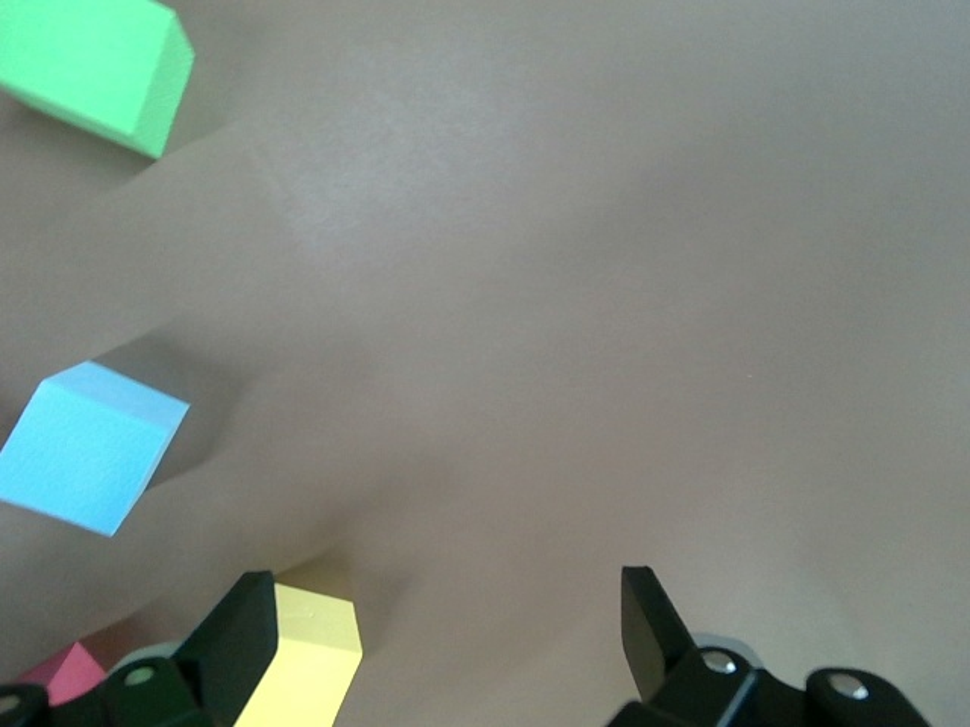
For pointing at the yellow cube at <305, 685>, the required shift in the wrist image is down.
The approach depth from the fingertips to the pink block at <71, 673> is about 6.0 inches.
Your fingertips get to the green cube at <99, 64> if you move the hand 6.4 inches left, 7.2 inches up and 4.7 inches forward.
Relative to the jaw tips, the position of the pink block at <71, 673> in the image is lower.
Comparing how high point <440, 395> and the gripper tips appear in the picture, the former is higher.
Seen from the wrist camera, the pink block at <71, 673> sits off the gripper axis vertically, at 5.2 inches down.
